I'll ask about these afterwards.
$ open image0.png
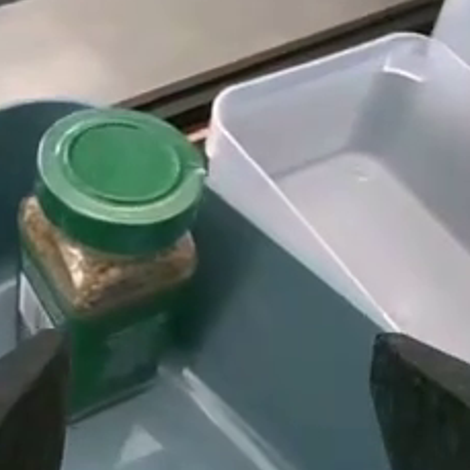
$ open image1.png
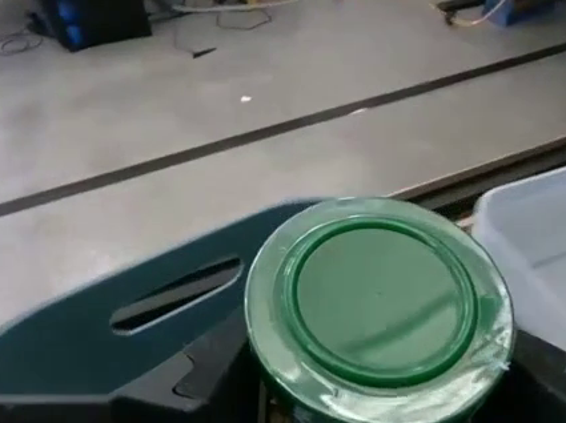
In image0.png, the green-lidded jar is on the left.
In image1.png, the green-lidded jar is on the right.
